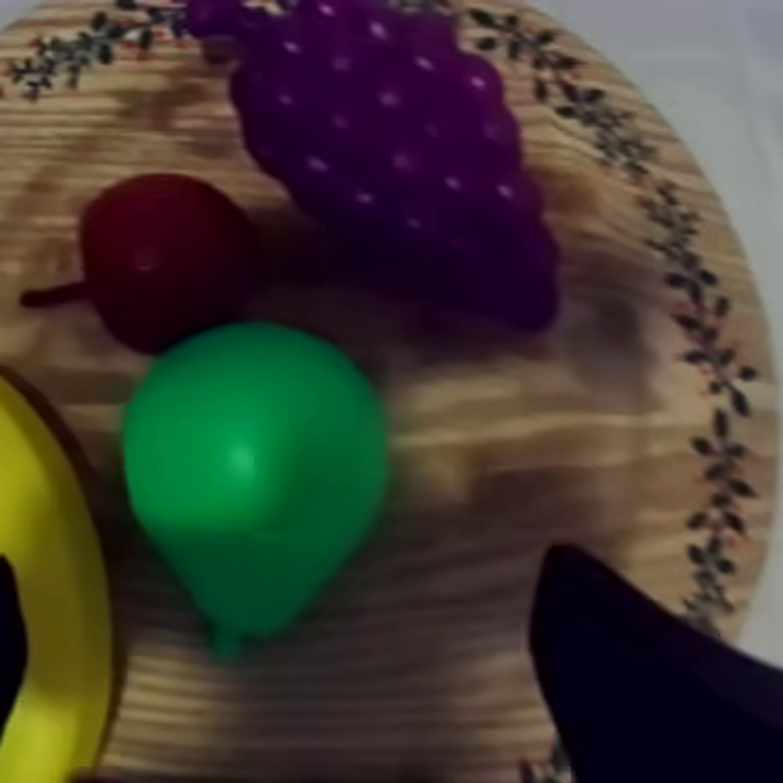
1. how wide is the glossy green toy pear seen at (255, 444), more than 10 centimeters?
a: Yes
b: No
b
